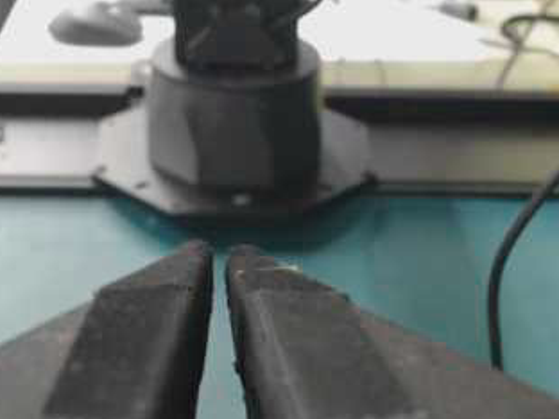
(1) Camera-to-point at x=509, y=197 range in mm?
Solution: 825
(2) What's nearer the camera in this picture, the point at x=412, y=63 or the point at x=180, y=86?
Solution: point at x=180, y=86
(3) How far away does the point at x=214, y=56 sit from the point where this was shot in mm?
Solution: 725
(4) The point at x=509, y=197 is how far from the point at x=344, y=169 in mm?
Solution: 119
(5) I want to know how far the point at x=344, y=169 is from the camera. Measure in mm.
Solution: 811
